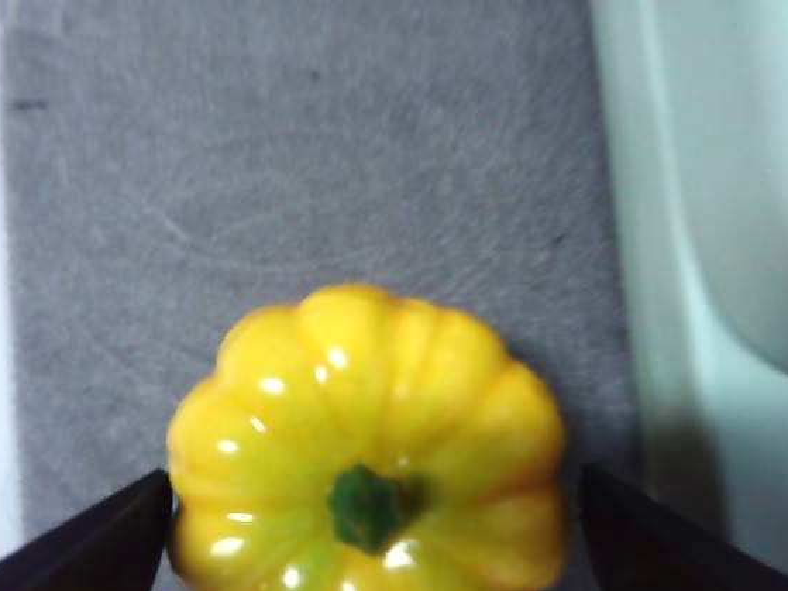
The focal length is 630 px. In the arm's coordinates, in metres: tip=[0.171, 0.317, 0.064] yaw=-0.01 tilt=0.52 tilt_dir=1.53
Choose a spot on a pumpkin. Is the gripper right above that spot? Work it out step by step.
Pumpkin: pixel (368, 487)
Going straight down, the gripper lands at: (381, 489)
Gap right in the picture ≈ -0.003 m
Gap up in the picture ≈ 0.003 m
Picture right, in the arm's axes = (cos(yaw), sin(yaw)) = (cos(-0.01), sin(-0.01)) = (1.000, -0.010)
Picture up, in the arm's axes = (-sin(yaw), cos(yaw)) = (0.010, 1.000)
Move = gap right * picture right + gap up * picture up = -0.003 * (1.000, -0.010) + 0.003 * (0.010, 1.000) = (-0.003, 0.003) m
Target = tip + move = (0.171, 0.317) + (-0.003, 0.003) = (0.168, 0.320) m
Length of the move = sqrt((-0.003)^2 + 0.003^2) = 0.004 m
Lined up (within 0.02 m)? 0.004 < 0.02, so yes
